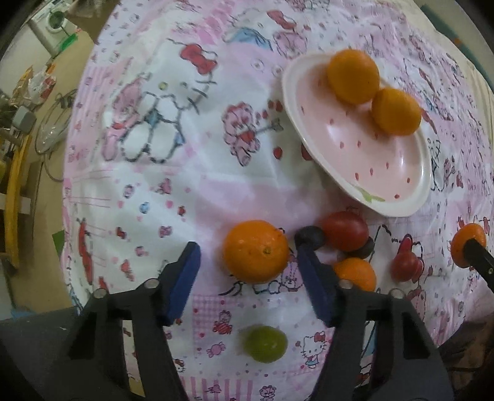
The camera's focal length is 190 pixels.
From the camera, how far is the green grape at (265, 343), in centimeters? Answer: 10.3 cm.
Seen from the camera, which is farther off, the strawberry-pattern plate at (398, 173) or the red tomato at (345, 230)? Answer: The strawberry-pattern plate, I'd say.
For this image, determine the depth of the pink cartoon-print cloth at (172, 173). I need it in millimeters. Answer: Somewhere near 128 mm.
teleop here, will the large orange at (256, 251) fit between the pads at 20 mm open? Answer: no
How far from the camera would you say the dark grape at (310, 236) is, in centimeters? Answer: Roughly 13.3 cm.
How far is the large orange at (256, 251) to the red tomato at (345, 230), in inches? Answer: I'd say 2.8 in.
